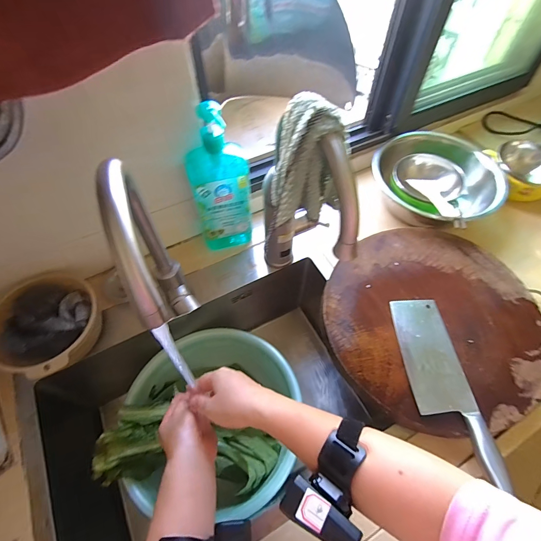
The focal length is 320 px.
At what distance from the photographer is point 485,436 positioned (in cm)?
43.2

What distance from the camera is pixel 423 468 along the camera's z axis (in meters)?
0.269

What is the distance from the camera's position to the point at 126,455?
0.495 meters

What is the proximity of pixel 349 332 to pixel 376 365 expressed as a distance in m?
0.064

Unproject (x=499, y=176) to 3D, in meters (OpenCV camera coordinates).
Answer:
(0.476, -0.195, 0.665)

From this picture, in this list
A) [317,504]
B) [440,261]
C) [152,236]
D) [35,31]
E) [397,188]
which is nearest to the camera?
[35,31]

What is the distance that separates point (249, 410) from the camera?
34.5cm

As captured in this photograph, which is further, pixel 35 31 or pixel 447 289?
pixel 447 289

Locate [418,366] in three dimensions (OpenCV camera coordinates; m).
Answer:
(0.228, 0.147, 0.491)

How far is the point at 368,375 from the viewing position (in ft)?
1.612

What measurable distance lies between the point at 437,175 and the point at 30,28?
27.98 inches

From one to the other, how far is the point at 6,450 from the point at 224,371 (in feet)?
1.161

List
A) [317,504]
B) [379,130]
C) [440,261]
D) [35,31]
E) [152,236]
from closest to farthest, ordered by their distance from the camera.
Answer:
[35,31] < [317,504] < [152,236] < [440,261] < [379,130]

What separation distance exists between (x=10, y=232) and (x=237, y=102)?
1.988 ft

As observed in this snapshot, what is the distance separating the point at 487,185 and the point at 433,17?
1.089 ft

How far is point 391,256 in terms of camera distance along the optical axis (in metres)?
0.609

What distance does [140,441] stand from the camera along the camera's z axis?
513 mm

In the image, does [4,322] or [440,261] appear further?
[440,261]

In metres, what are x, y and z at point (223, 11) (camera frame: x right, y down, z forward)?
(-0.102, -0.563, 0.702)

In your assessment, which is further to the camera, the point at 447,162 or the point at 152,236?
the point at 447,162

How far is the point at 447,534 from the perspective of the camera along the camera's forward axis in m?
0.240

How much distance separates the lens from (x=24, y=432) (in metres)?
0.485

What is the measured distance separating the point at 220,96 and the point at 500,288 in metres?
0.779
